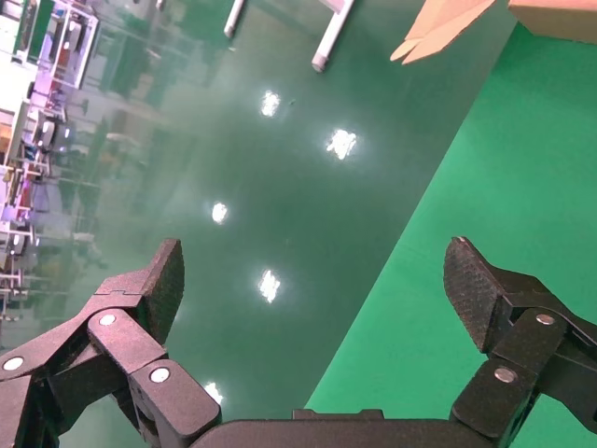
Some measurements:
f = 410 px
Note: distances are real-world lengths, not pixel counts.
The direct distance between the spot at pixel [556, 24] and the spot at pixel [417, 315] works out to 9.0in.
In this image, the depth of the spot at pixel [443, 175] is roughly 13.3in.
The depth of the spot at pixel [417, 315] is 13.5in.
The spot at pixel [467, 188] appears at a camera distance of 12.7in.
